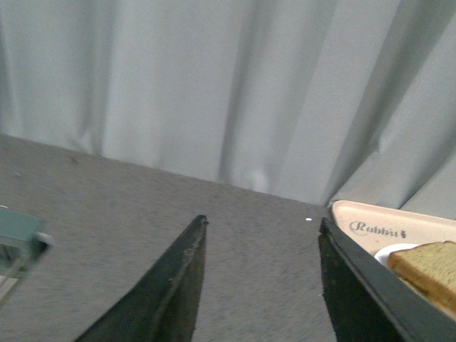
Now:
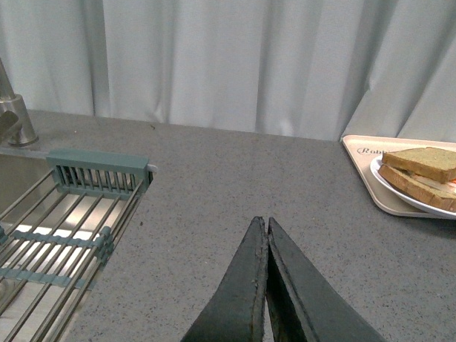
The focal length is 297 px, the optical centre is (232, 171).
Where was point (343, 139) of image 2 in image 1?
[333, 204]
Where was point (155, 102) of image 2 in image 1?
[81, 124]
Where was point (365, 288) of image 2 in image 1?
out of view
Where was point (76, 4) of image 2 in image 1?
out of view
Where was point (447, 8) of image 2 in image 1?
out of view
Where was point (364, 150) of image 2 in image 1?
[359, 225]
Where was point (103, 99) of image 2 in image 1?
[6, 110]
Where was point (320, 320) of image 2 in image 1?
on the gripper
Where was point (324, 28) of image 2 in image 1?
[328, 58]
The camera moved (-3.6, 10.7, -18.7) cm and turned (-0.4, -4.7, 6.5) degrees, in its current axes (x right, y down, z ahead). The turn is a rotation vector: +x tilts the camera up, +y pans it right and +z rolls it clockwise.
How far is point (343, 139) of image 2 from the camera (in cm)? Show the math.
Match in image 1: (333, 204)
Lens distortion: small
Corrected for the turn = (333, 204) rotated by (0.4, 4.7, -6.5) degrees = (364, 190)
Shift in y = 190 - 139 = 51 px
Pixels from centre = 190 - 171 = 19 px
Depth = (focal length * move down - pixels from centre * move ahead) / shift = (297 * 10.7 - 19 * (-18.7)) / 51 = (3177.9 - (-355.3)) / 51 = 3533.2 / 51 = 69.3 cm
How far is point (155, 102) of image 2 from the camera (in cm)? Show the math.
Match in image 1: (81, 124)
Lens distortion: small
Corrected for the turn = (81, 124) rotated by (0.4, 4.7, -6.5) degrees = (106, 139)
Shift in x = 106 - 155 = -49 px
Pixels from centre = 106 - 232 = -126 px
Depth = (focal length * move right - pixels from centre * move ahead) / shift = (297 * (-3.6) - (-126) * (-18.7)) / (-49) = (-1069.2 - 2356.2) / (-49) = -3425.4 / (-49) = 69.9 cm
